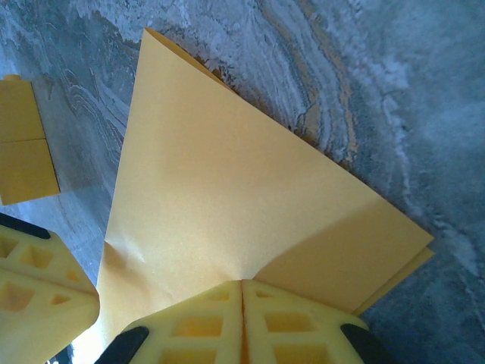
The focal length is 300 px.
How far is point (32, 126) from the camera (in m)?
0.190
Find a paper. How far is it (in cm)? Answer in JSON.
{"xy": [224, 197], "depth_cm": 8.8}
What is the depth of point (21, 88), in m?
0.187
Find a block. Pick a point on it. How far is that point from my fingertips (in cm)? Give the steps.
Where the fingertips would meet: pixel (246, 294), depth ≈ 9.3 cm
Block: pixel (27, 177), depth ≈ 19.7 cm
Forward = object depth - fingertip depth = 19.7 - 9.3 = 10.4 cm
Right of the fingertips ≈ -14.6 cm
Down from the fingertips ≈ -3.8 cm
Total distance = √(forward² + right² + down²) = √(10.4² + (-14.6)² + (-3.8)²) = 18.3 cm
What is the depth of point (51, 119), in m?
0.182
